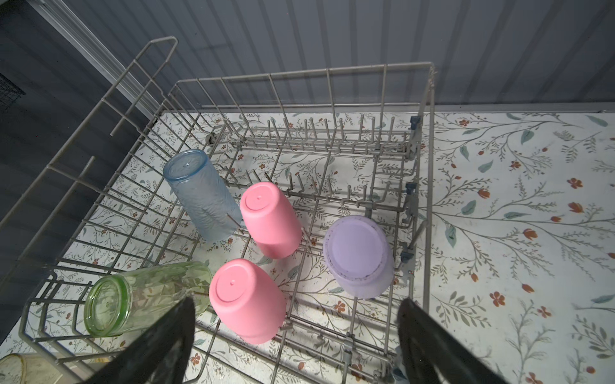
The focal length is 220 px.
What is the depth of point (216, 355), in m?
0.348
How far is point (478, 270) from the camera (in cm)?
30.6
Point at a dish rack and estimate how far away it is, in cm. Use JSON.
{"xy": [323, 136], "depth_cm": 50.3}
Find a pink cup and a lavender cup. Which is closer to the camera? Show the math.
Pink cup: at (248, 301), depth ≈ 23.6 cm
Lavender cup: at (357, 253), depth ≈ 19.7 cm
Compare the depths: 19.7 < 23.6
Answer: lavender cup
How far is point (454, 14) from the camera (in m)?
0.345
